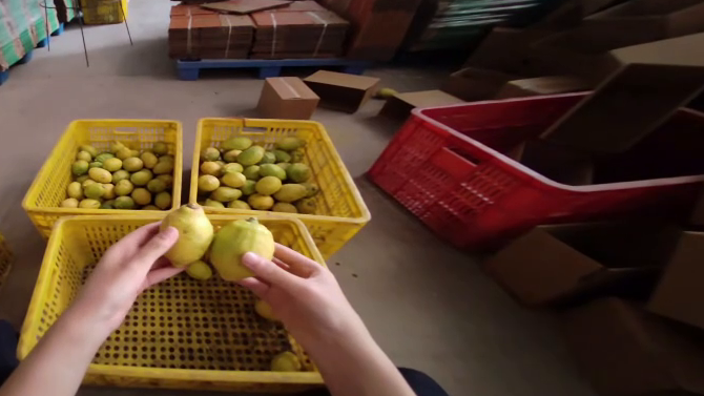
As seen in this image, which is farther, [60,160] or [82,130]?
[82,130]

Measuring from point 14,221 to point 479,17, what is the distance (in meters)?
2.57

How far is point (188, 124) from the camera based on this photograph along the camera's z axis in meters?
1.32

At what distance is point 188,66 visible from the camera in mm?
1593

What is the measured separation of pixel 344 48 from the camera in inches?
76.77

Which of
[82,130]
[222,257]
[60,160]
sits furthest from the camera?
[82,130]

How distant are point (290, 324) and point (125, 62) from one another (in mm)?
2153

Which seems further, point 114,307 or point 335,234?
point 335,234

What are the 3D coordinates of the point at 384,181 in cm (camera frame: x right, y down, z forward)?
(10.0, -7.0, 137.9)

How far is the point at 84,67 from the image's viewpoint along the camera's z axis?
1.51 meters

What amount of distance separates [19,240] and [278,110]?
3.719ft

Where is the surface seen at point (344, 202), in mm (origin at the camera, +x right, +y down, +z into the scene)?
(-7, 14, 913)

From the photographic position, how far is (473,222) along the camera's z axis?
123.9 centimetres

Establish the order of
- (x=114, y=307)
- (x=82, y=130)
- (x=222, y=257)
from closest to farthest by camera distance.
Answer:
(x=114, y=307), (x=222, y=257), (x=82, y=130)

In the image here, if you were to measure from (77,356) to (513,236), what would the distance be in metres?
1.13

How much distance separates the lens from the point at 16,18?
3.806ft

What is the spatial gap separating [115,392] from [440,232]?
104.8cm

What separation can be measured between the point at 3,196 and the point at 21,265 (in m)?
0.36

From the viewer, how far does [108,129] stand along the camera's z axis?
84.6cm

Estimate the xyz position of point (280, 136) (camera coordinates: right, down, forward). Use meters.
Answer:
(-0.168, -0.245, 1.106)

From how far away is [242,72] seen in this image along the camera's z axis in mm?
1848

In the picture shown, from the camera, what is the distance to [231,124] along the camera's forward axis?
1.01 meters
